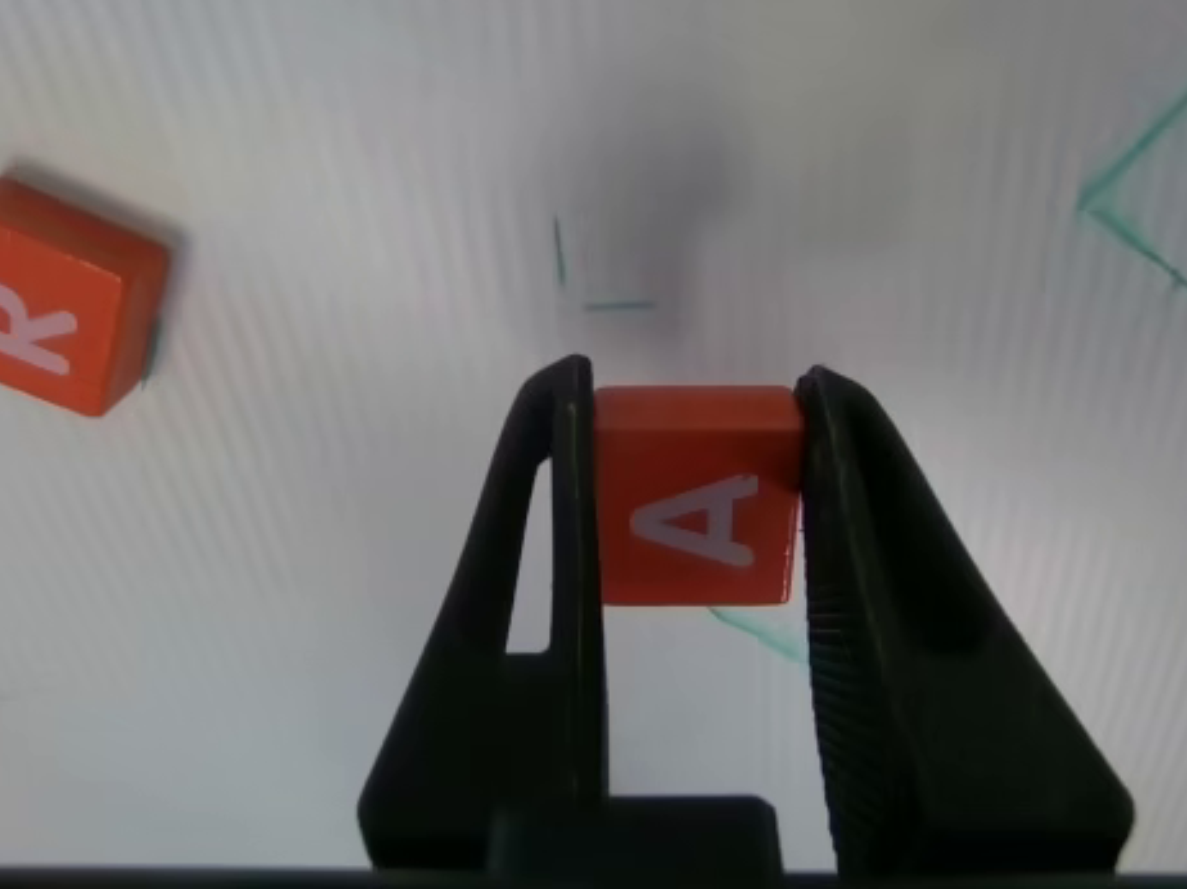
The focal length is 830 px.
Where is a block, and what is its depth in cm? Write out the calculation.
Position in the image: (697, 499)
Edge pixels: (697, 386), (697, 605)
Apparent size = 605 - 386 = 219 px
True size ≈ 3.2 cm
Depth = focal length * true size / apparent size = 830 * 3.2 / 219 = 12.1 cm
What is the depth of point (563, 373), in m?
0.115
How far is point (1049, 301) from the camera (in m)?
0.147
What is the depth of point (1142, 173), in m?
0.136
